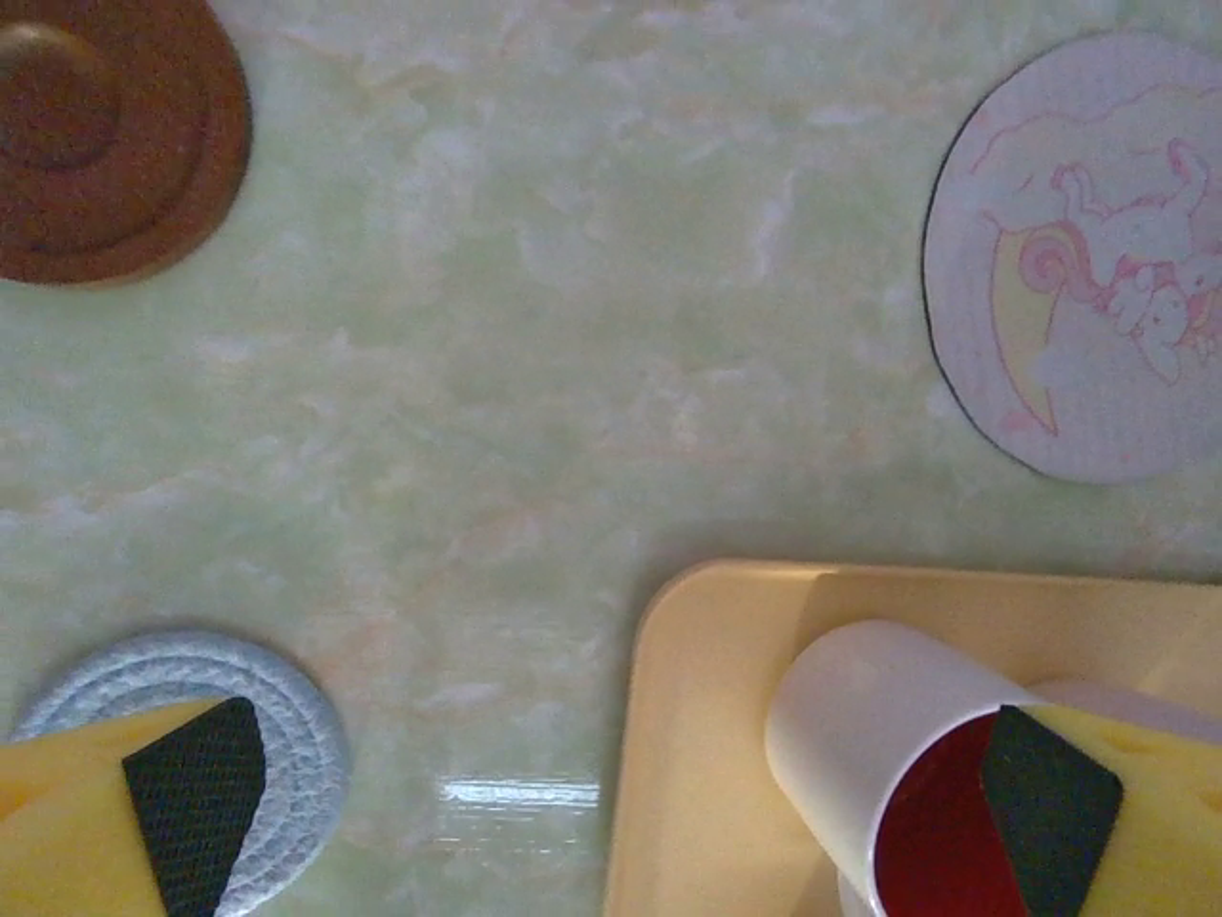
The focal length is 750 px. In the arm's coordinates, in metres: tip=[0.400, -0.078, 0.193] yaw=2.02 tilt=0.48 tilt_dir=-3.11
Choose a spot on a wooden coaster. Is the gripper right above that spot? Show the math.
Wooden coaster: pixel (125, 104)
Spot straight below the gripper: (519, 507)
Offset right in the image ~ -0.119 m
Offset up in the image ~ 0.126 m
Image right, in the arm's axes = (cos(yaw), sin(yaw)) = (cos(2.02), sin(2.02)) = (-0.434, 0.901)
Image up, in the arm's axes = (-sin(yaw), cos(yaw)) = (-0.901, -0.434)
Move = offset right * image right + offset up * image up = -0.119 * (-0.434, 0.901) + 0.126 * (-0.901, -0.434) = (-0.062, -0.162) m
New position = tip + move = (0.400, -0.078) + (-0.062, -0.162) = (0.338, -0.240) m
Length of the move = sqrt((-0.062)**2 + (-0.162)**2) = 0.173 m
Lined up (within 0.02 m)? 0.173 >= 0.02, so no
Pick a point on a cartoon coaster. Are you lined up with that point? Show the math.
Cartoon coaster: pixel (1075, 230)
Spot straight below the gripper: (519, 507)
Offset right in the image ~ 0.220 m
Offset up in the image ~ 0.107 m
Image right, in the arm's axes = (cos(yaw), sin(yaw)) = (cos(2.02), sin(2.02)) = (-0.434, 0.901)
Image up, in the arm's axes = (-sin(yaw), cos(yaw)) = (-0.901, -0.434)
Move = offset right * image right + offset up * image up = 0.220 * (-0.434, 0.901) + 0.107 * (-0.901, -0.434) = (-0.192, 0.152) m
New position = tip + move = (0.400, -0.078) + (-0.192, 0.152) = (0.208, 0.074) m
Length of the move = sqrt((-0.192)**2 + 0.152**2) = 0.245 m
Lined up (within 0.02 m)? 0.245 >= 0.02, so no
